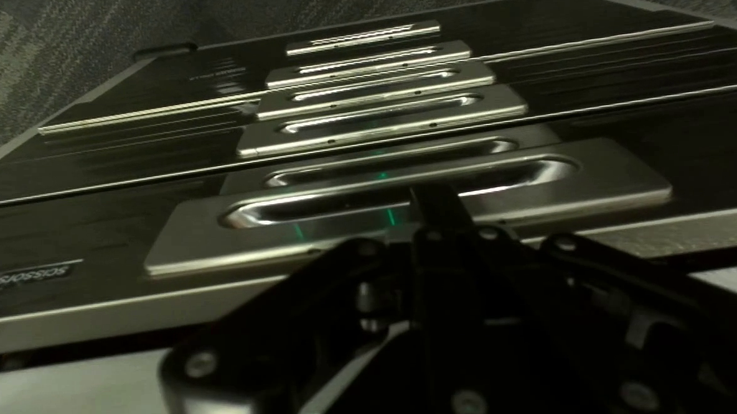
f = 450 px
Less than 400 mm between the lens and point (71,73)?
no
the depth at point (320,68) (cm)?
47.9 cm
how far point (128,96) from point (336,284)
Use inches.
20.0 in
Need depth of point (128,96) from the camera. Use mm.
521 mm
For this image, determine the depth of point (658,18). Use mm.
453 mm
